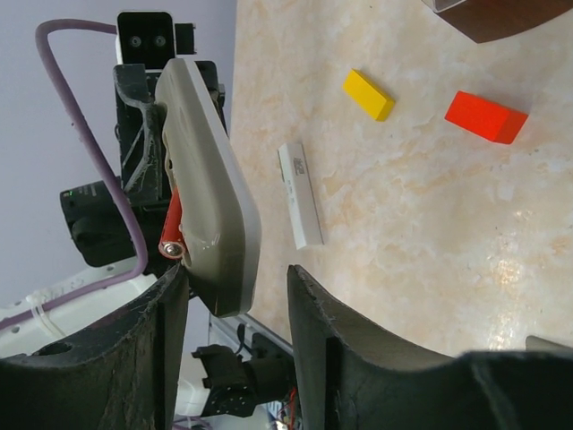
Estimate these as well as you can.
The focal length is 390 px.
Prompt: Scanning the photo from top to bottom, do you reach the little red block at (483, 116) after the red battery at (173, 248)?
Response: no

Prompt: In a re-render with exponential distance fog, which would show stronger contrast, the red battery at (173, 248) or the little red block at (483, 116)?
Response: the red battery

Prompt: If this photo were rotated 90 degrees counterclockwise, would the red battery at (173, 248) be below or above the little red block at (483, 116)?
Response: below

Prompt: If the camera were pointing due north, would the yellow block at (372, 98) be east or west of the little red block at (483, 116)?
Response: west

Prompt: If a ripple spread out evenly in all directions from the camera, which object would it pass second, the yellow block at (372, 98) or the red battery at (173, 248)?
Response: the yellow block

Prompt: In standard image pixel coordinates, would the check x(the red battery at (173, 248)) > x(the yellow block at (372, 98)) pass?
Response: no

